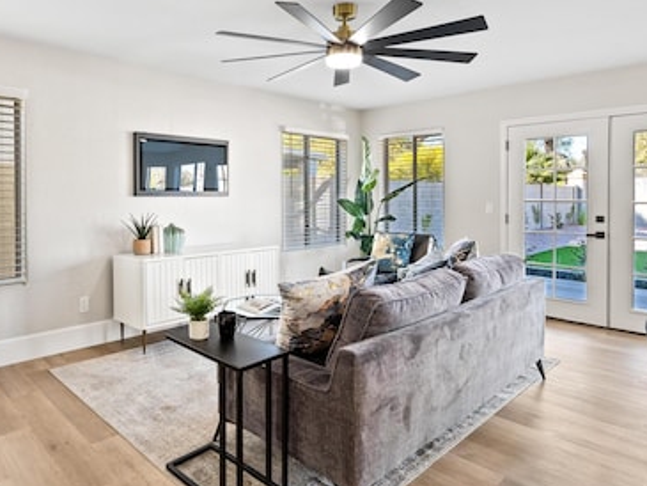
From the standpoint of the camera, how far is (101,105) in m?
3.79

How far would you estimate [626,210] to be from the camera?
4.74 meters

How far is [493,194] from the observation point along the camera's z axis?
543 cm

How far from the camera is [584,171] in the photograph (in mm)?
4917

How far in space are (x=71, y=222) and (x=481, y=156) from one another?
418cm

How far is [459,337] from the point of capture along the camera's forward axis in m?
2.45

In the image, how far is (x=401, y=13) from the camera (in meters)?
2.32

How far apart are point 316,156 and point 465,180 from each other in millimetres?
1707

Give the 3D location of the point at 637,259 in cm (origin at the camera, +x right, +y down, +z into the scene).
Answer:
(273, 12, 474)

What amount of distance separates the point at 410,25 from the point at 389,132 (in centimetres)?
293

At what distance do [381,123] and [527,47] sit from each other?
2.50 metres

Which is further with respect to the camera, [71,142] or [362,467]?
[71,142]

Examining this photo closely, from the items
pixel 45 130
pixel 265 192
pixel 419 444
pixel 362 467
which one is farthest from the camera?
pixel 265 192

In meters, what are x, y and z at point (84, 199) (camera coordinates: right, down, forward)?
(-1.96, -0.36, 3.73)

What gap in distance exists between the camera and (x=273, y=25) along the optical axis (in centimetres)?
320

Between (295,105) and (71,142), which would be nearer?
(71,142)

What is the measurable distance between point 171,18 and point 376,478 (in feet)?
9.35

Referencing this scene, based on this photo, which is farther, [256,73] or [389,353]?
[256,73]

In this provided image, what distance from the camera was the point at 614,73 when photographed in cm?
467

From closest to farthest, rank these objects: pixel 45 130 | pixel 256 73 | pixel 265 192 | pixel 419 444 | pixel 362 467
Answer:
pixel 362 467
pixel 419 444
pixel 45 130
pixel 256 73
pixel 265 192

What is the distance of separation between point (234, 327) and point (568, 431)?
1.89m

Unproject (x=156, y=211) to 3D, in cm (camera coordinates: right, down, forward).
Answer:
(-152, -29, 425)

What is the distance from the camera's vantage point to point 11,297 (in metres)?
3.36
